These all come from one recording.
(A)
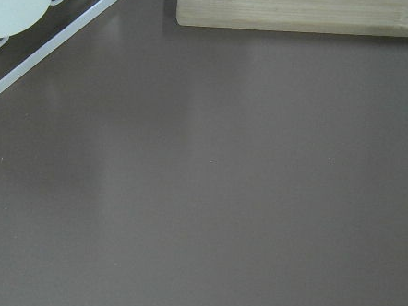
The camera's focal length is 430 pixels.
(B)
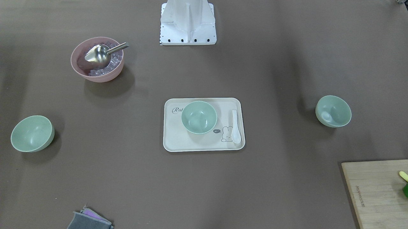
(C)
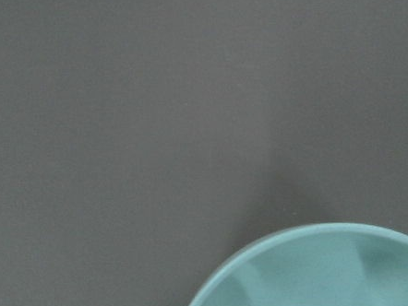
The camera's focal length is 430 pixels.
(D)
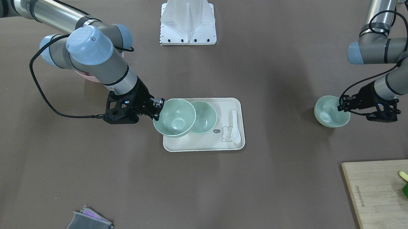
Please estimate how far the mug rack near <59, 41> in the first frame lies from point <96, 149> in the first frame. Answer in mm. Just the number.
98
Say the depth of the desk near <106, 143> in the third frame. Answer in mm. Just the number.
204
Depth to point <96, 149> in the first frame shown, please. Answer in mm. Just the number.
371
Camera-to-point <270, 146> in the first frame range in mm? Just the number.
363
